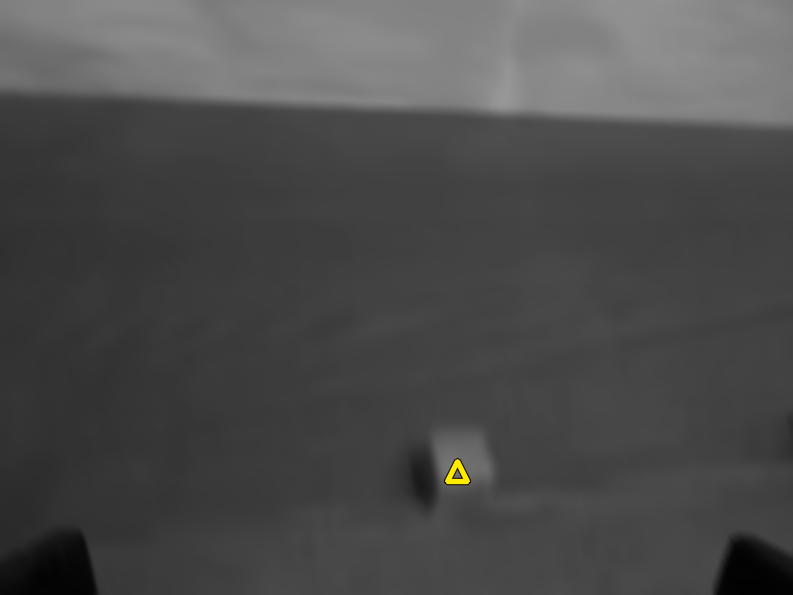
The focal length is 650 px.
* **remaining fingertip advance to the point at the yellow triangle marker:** 16.7 centimeters
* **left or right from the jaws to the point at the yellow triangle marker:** right
